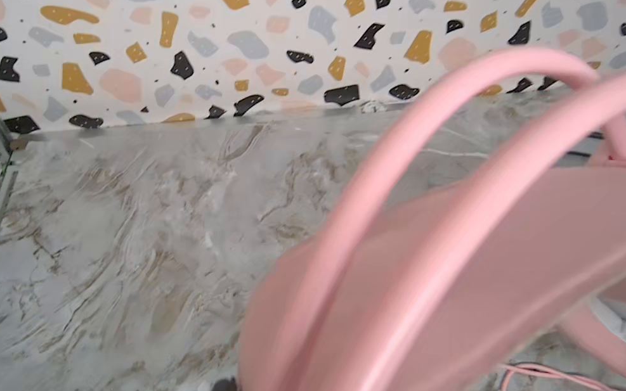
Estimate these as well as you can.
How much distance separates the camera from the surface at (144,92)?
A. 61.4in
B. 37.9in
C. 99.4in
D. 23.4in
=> D
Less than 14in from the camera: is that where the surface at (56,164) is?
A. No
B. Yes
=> A
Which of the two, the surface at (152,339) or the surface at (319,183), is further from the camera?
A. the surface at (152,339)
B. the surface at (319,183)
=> B
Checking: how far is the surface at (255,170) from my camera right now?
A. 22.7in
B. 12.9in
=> A
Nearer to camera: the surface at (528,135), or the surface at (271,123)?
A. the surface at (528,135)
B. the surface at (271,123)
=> A
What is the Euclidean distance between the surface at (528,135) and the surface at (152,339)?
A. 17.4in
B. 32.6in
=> A
